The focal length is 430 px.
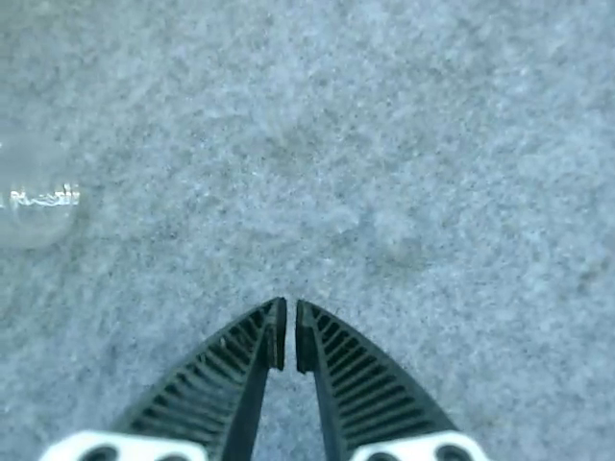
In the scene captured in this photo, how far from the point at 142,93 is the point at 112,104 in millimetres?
14

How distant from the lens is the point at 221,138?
0.552 feet

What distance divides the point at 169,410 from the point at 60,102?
16.4 centimetres

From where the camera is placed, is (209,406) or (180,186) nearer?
(209,406)

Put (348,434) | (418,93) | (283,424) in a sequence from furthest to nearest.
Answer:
(418,93) > (283,424) > (348,434)

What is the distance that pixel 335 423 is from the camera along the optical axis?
0.08 meters

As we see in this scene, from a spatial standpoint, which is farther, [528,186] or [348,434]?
[528,186]

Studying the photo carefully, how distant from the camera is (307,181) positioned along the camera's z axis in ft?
0.52

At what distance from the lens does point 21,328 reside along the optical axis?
16.4cm

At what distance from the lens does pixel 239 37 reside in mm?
180

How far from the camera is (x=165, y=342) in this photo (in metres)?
0.15

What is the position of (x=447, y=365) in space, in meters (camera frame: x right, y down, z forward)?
(0.039, 0.041, 0.133)

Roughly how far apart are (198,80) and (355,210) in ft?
0.29

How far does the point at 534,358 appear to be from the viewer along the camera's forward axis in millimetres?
129

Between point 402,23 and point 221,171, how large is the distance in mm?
89

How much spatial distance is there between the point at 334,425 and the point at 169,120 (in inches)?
5.49

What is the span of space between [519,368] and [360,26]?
135 millimetres

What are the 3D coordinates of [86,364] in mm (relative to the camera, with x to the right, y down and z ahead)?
(-83, 48, 155)

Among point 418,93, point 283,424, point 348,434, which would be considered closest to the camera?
point 348,434

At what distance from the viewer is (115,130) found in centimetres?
18.0

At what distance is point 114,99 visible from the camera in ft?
0.61

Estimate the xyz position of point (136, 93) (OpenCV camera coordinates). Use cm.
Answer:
(-7.6, -5.8, 18.3)
